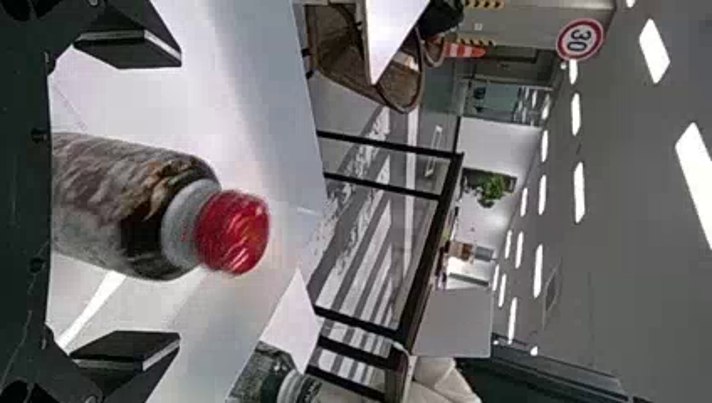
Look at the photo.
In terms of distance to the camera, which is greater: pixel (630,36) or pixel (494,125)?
pixel (494,125)
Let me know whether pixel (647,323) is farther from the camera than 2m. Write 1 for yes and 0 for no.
1
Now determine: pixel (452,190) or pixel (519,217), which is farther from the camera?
pixel (519,217)
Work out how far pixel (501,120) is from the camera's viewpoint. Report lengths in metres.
11.75m
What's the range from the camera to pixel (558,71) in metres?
11.19m
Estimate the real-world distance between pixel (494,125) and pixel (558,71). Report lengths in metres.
2.45m
